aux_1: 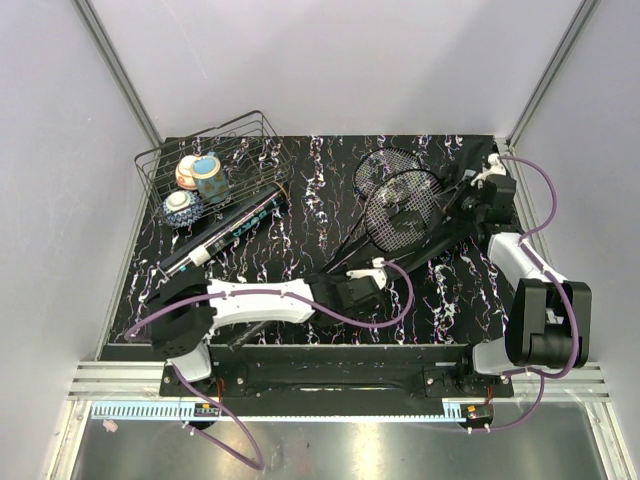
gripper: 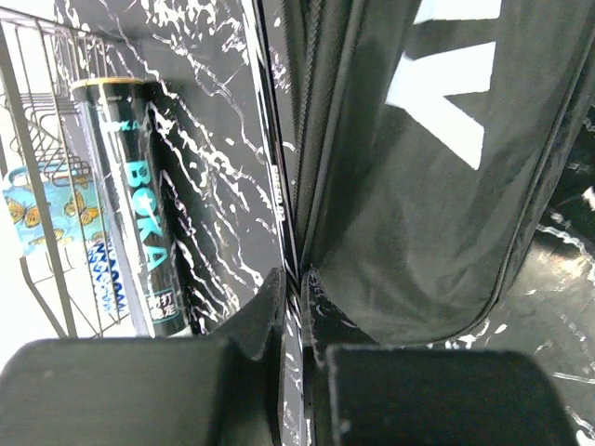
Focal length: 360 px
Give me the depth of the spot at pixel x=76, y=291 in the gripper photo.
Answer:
0.469 m
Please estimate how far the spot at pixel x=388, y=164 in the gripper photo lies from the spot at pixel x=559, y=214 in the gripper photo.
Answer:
0.084 m
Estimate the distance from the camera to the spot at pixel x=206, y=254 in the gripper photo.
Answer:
0.383 m
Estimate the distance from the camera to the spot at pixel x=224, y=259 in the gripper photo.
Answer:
0.360 m
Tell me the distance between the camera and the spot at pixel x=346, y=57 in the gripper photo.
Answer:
0.195 m
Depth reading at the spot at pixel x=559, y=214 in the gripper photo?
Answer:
0.156 m
